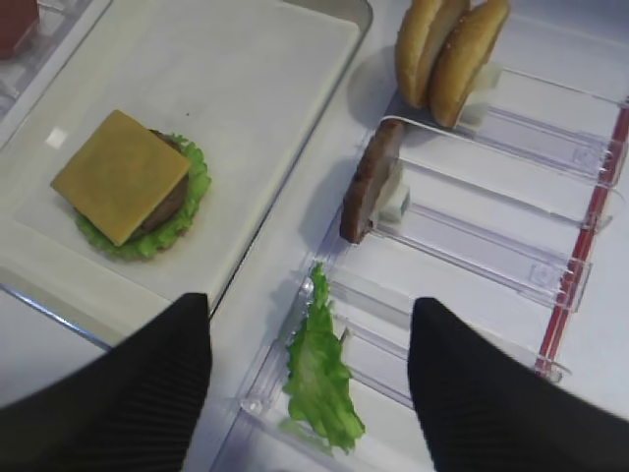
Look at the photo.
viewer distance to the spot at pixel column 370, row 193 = 31.0 cm.
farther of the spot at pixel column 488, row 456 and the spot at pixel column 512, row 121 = The spot at pixel column 512, row 121.
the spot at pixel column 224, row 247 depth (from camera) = 39.5 cm.
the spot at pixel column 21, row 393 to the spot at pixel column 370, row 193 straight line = 30.7 cm.
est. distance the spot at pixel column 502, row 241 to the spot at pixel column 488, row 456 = 31.8 cm.
